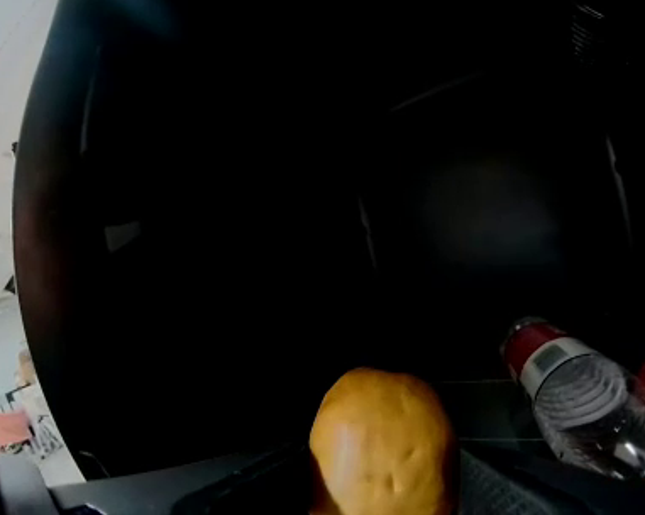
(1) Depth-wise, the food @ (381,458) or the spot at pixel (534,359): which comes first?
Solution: the food @ (381,458)
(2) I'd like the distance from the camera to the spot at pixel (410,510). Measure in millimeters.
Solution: 57 millimeters
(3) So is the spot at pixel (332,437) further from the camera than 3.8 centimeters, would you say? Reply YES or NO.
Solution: YES
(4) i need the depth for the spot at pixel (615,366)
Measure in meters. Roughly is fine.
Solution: 0.08 meters
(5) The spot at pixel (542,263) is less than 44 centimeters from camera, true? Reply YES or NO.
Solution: YES
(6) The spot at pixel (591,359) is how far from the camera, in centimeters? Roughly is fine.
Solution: 9 centimeters
